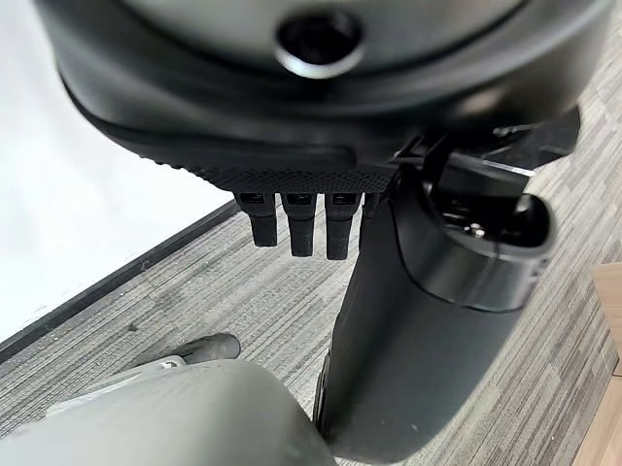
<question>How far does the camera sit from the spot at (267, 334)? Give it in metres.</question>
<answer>0.617 m</answer>
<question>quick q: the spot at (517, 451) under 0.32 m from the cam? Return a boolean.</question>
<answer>false</answer>
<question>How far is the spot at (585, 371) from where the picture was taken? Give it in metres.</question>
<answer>0.984 m</answer>
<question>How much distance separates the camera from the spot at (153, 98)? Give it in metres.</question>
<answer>0.048 m</answer>
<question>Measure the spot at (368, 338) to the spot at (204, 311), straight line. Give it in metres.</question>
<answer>0.575 m</answer>
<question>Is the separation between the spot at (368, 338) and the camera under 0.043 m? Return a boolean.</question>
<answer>false</answer>
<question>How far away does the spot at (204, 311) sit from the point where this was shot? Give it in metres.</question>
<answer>0.582 m</answer>
